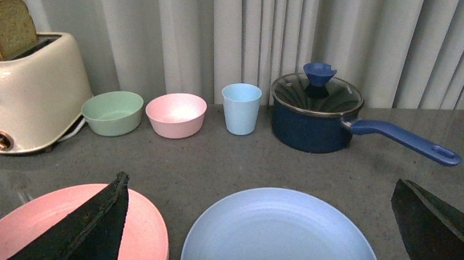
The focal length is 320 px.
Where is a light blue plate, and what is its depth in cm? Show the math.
Pixel: (266, 245)
Edges: (183, 246), (369, 246)
Size in the image = 369 - 183 = 186 px
Physical size ≈ 22.0 cm
Distance = focal length · physical size / size in the image = 320 · 22.0 / 186 = 37.8 cm
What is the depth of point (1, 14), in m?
0.518
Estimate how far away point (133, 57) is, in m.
0.687
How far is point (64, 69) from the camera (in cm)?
58.4
